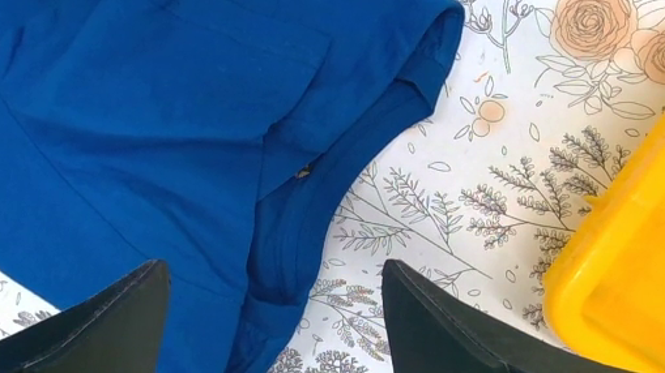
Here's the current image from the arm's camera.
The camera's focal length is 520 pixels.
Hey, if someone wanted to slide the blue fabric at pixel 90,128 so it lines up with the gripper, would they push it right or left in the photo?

Right.

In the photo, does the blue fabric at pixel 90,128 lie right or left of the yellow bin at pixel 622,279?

Left.

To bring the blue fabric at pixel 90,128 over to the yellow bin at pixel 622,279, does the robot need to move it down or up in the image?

Down.

